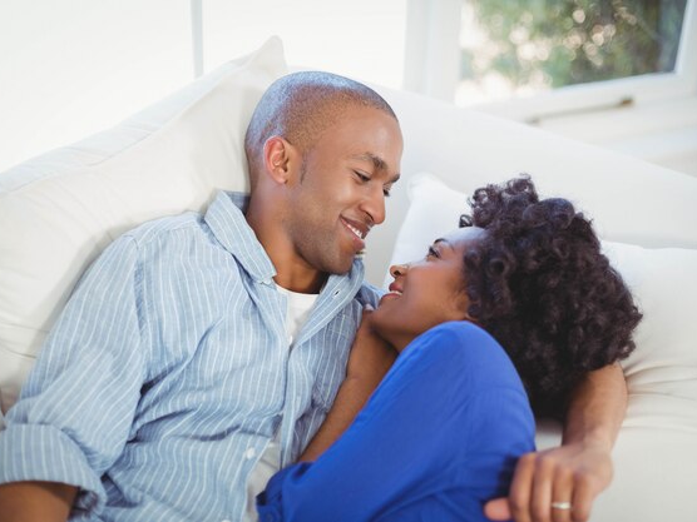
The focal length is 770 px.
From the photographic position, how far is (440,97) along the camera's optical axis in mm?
2194

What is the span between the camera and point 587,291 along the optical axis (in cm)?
108

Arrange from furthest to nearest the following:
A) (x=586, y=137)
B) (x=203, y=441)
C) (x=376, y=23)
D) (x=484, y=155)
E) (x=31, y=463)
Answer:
(x=586, y=137), (x=376, y=23), (x=484, y=155), (x=203, y=441), (x=31, y=463)

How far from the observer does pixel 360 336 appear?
1243mm

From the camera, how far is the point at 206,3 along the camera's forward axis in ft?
5.79

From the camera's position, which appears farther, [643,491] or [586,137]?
[586,137]

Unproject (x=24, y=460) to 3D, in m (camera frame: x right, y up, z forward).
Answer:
(-0.38, -0.23, 0.90)

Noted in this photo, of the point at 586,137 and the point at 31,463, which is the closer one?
the point at 31,463

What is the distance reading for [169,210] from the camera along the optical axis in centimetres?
123

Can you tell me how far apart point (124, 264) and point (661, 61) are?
2.25m

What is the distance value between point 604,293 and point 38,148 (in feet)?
3.95

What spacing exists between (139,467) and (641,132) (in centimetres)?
204

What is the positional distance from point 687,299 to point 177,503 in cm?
79

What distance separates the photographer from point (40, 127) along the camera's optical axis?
1.64 metres

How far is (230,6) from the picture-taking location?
1.80 metres

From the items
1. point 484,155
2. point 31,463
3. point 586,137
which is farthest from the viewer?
point 586,137

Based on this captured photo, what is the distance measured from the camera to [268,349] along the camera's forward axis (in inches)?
45.4

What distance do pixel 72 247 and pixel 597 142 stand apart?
6.03ft

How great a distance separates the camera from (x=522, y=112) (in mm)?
2397

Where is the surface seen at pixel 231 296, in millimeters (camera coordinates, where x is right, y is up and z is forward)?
(-175, -52, 1152)

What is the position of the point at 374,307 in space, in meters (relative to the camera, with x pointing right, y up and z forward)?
(0.04, -0.08, 1.34)

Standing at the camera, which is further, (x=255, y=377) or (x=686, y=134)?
(x=686, y=134)

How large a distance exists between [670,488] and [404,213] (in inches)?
29.6
